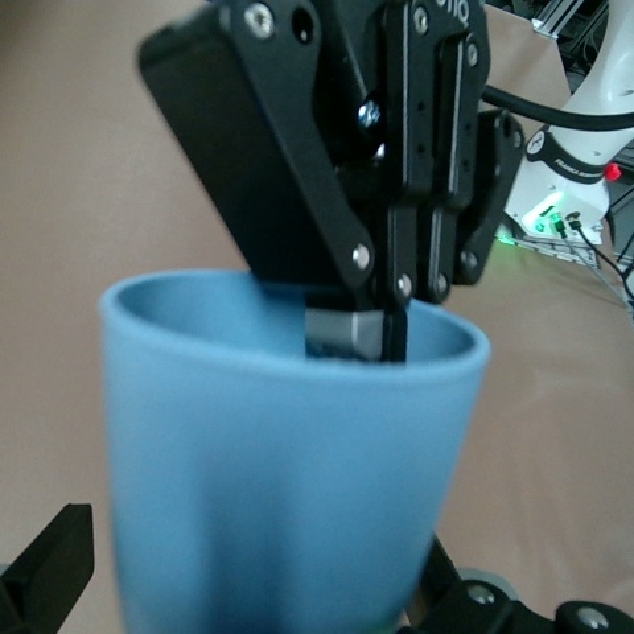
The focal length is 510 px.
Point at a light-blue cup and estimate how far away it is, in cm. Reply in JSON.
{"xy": [280, 478], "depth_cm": 10.2}
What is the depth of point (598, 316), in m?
0.835
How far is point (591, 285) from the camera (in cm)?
86.5
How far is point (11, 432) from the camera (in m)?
0.524
